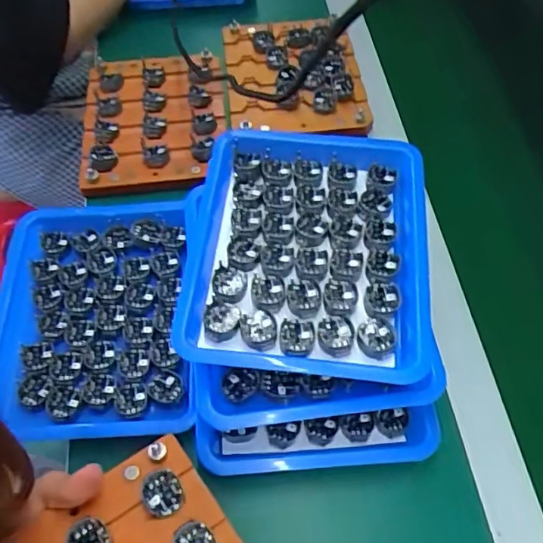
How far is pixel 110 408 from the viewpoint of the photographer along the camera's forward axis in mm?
427

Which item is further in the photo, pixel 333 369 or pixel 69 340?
pixel 69 340

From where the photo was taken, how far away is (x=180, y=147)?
0.56m

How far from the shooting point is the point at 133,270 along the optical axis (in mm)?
493

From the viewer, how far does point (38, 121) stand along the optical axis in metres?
0.76

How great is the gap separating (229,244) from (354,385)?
138 mm

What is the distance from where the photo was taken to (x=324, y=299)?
406 millimetres

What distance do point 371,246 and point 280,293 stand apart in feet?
0.27

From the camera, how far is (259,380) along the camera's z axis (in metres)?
0.40

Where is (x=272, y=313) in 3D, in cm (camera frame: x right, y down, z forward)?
(0.1, 3.0, 39.8)

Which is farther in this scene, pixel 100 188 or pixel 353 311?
pixel 100 188

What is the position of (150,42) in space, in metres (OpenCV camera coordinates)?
(-0.153, -0.290, 0.706)

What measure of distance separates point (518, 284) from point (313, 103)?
0.936ft

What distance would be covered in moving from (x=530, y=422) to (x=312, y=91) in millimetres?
458

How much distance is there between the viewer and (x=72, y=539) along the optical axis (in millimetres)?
335

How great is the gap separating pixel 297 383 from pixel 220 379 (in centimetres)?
5.6

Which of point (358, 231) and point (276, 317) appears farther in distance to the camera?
point (358, 231)

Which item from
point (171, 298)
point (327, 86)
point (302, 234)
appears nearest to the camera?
point (302, 234)

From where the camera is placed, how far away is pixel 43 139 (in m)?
0.77

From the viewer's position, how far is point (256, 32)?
2.101 ft

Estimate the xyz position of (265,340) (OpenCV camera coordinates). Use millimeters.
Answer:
(-4, 48, 386)

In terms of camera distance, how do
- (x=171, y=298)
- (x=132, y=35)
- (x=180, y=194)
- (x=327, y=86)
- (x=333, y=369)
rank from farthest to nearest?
1. (x=132, y=35)
2. (x=327, y=86)
3. (x=180, y=194)
4. (x=171, y=298)
5. (x=333, y=369)
